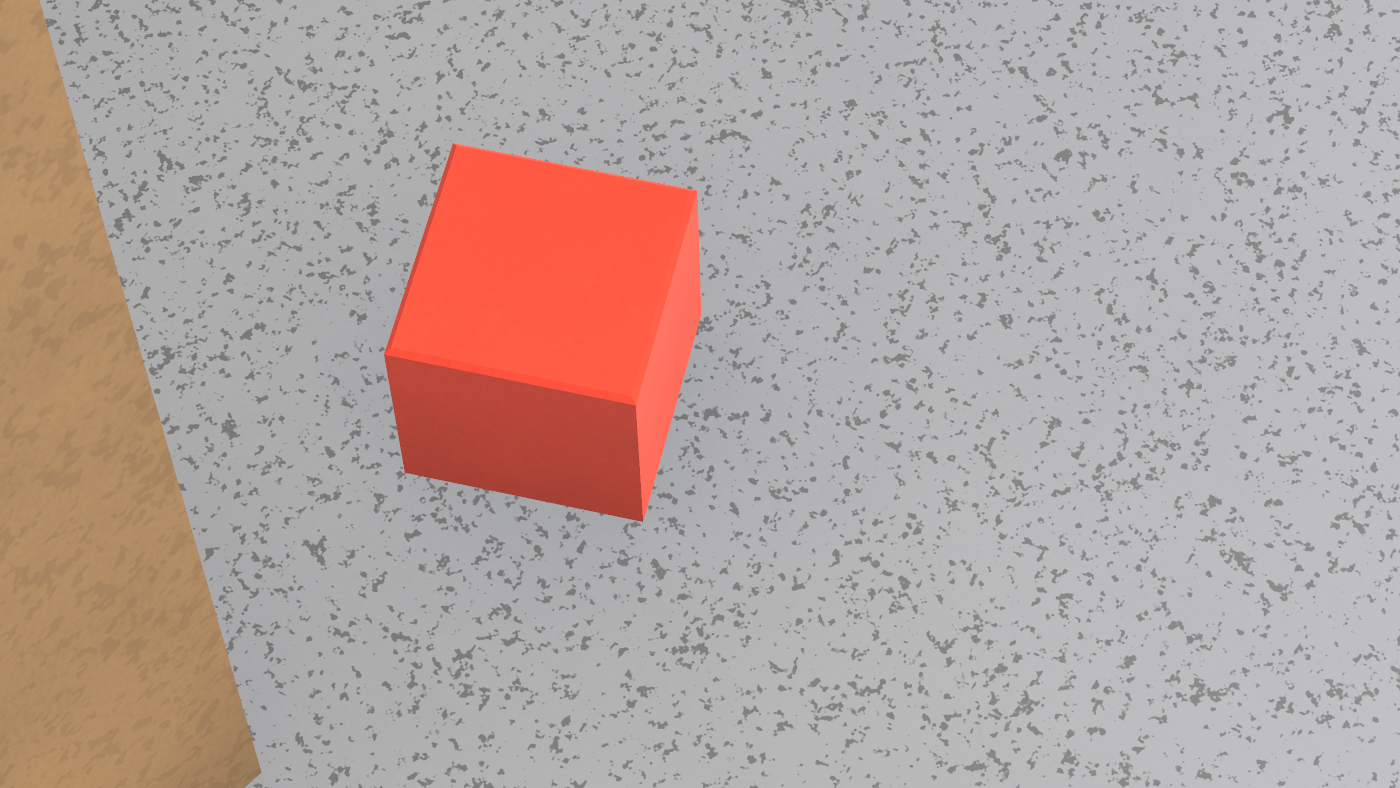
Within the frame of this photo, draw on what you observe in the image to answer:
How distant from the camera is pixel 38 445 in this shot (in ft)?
1.27

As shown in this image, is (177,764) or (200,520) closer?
(177,764)

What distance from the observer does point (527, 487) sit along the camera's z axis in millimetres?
498

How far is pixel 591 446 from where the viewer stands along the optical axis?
0.48m

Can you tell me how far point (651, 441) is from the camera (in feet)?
1.61

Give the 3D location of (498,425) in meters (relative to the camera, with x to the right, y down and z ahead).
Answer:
(-0.026, 0.004, 0.485)

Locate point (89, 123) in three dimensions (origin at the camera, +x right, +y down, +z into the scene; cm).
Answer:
(-8.7, -3.8, 53.3)

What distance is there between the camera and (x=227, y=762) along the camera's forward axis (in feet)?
1.55

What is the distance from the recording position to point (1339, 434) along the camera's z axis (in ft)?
1.66

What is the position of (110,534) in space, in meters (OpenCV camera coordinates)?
(-0.064, 0.015, 0.410)

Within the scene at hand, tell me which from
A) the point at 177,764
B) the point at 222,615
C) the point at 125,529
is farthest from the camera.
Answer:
the point at 222,615

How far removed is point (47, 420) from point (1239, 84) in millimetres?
212

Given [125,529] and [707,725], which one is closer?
[125,529]

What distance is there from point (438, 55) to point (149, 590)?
0.441ft

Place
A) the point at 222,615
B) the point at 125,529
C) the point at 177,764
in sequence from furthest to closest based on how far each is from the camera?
the point at 222,615, the point at 177,764, the point at 125,529

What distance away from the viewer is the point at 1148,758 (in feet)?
1.58

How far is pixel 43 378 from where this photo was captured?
37.8 centimetres

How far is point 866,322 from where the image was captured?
51.4cm

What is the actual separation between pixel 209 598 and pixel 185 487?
6.6 centimetres

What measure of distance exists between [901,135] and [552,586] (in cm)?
8.5

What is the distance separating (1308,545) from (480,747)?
112 mm

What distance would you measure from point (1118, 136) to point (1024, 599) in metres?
0.07
